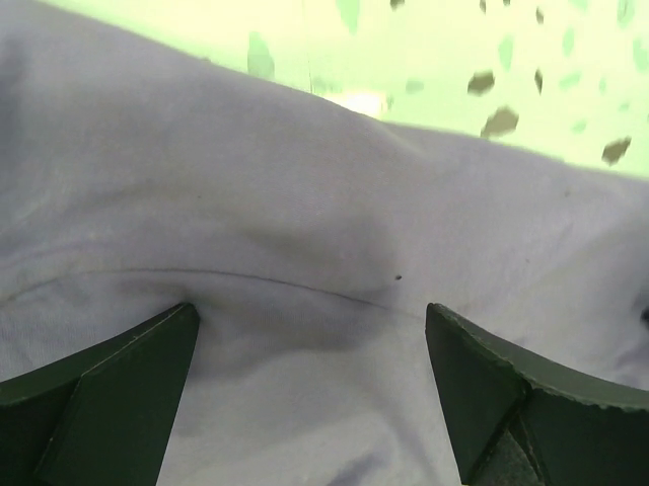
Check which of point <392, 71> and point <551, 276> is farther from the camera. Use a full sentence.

Of point <392, 71> and point <551, 276>, the one with the larger depth is point <551, 276>.

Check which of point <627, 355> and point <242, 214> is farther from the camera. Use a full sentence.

Of point <627, 355> and point <242, 214>, the one with the larger depth is point <627, 355>.

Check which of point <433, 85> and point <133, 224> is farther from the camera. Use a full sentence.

Of point <433, 85> and point <133, 224>, the one with the larger depth is point <433, 85>.

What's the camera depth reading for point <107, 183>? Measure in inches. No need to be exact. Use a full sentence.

The distance from the camera to point <107, 183> is 5 inches.

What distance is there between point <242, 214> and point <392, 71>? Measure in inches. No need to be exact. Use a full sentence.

The segment joining point <242, 214> and point <392, 71> has a length of 3 inches.

